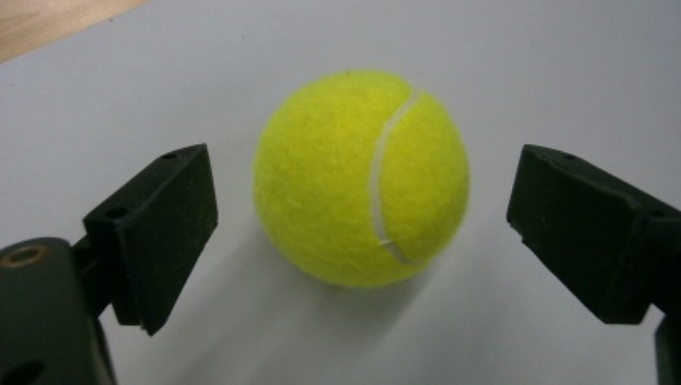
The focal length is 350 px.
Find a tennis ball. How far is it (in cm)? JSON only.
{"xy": [360, 178], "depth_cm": 7.9}
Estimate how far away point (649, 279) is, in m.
0.066
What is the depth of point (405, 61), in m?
0.176
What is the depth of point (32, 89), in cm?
15.0
